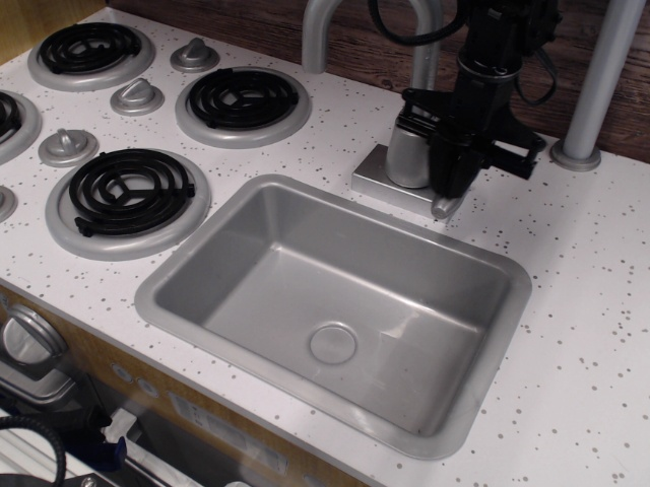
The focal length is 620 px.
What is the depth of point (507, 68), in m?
0.376
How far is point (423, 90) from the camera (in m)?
0.433
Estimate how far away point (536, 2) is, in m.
0.331
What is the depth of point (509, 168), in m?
0.423
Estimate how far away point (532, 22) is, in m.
0.343
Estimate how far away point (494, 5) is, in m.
0.358
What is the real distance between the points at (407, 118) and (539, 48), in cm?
10.2
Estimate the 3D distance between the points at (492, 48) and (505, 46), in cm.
0.9
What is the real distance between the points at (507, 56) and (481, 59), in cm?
1.6
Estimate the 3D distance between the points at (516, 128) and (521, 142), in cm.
1.4
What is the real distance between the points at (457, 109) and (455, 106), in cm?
0.2
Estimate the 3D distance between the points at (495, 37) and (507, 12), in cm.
1.4
